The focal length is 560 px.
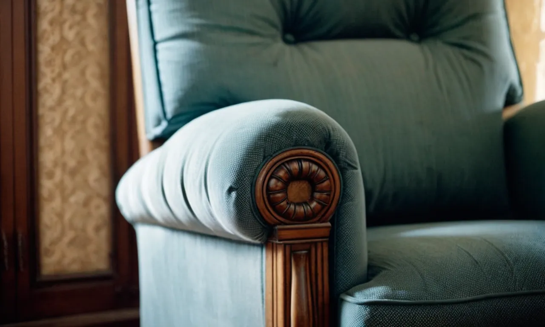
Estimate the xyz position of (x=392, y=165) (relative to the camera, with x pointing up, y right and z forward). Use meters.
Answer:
(0.00, 0.20, 0.96)

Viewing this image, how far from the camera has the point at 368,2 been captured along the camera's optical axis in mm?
1103

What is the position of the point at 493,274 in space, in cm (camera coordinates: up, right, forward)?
(-12, 23, 59)

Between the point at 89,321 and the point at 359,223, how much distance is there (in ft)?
3.44

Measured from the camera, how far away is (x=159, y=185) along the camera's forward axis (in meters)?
0.74

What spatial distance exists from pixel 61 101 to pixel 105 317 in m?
0.56

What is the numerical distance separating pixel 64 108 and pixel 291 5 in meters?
0.68

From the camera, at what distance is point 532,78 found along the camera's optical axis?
63.6 inches

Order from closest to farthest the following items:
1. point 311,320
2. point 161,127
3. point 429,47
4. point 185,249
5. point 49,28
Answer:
1. point 311,320
2. point 185,249
3. point 161,127
4. point 429,47
5. point 49,28

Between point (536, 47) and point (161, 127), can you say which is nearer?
point (161, 127)

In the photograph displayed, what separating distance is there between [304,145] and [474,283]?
0.74 ft

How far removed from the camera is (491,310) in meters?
0.57

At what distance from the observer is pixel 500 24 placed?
3.77ft

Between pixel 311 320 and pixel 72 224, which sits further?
pixel 72 224

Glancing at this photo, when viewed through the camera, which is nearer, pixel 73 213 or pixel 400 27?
pixel 400 27

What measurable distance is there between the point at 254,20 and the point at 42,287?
87 cm

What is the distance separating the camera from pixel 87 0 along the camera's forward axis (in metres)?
1.45

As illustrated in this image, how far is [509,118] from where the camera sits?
3.51ft

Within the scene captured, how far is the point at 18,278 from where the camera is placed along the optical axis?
136 cm

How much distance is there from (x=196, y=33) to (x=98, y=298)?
819 millimetres

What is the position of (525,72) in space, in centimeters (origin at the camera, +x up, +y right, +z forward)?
(27, 74, 164)

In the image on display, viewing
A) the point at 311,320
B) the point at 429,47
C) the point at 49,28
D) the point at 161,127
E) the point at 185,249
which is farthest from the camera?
the point at 49,28

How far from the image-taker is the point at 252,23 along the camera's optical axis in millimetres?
1001
